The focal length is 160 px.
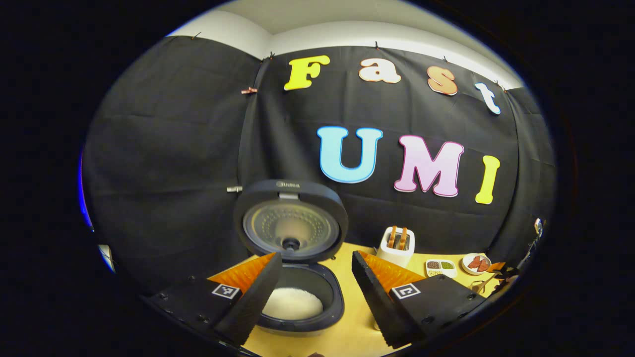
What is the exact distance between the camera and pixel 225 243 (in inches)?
31.55

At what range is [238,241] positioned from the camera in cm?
90.2

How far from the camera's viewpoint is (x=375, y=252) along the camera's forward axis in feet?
2.100

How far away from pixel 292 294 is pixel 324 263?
0.262 metres

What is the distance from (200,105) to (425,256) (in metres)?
1.433

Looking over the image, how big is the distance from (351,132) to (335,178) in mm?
273

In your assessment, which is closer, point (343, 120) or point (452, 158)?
point (452, 158)

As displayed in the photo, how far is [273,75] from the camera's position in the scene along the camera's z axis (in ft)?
2.834

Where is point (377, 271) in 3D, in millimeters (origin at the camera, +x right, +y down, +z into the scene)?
(44, 77, 96)

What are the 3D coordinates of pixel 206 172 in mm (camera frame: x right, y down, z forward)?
(-602, -59, 692)

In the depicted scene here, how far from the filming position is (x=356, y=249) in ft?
2.204

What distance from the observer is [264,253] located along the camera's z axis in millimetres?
321

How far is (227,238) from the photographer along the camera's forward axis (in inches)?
32.17

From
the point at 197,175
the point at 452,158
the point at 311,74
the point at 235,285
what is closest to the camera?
the point at 235,285

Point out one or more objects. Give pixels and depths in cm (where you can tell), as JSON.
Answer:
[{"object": "dark rice cooker", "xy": [333, 293], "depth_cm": 26.0}, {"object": "white toaster", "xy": [396, 245], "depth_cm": 47.2}, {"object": "plate", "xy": [468, 261]}]

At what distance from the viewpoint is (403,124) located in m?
0.623

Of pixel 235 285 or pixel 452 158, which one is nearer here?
pixel 235 285

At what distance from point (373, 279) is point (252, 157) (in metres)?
0.990
